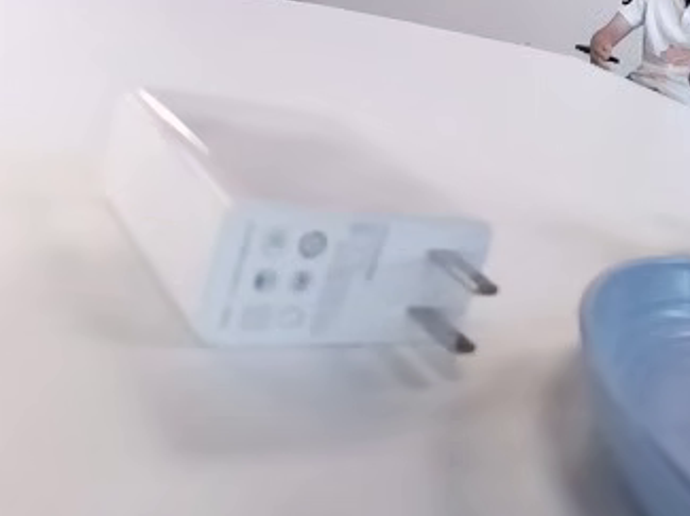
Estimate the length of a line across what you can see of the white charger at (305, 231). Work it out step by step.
Actual span ≈ 7.7 cm
Opposite edges: (113, 207), (486, 254)
Span in the image = √((486 - 113)² + (254 - 207)²) = 376 px
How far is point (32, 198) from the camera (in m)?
0.185
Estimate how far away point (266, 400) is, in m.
0.139
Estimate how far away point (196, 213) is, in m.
0.149
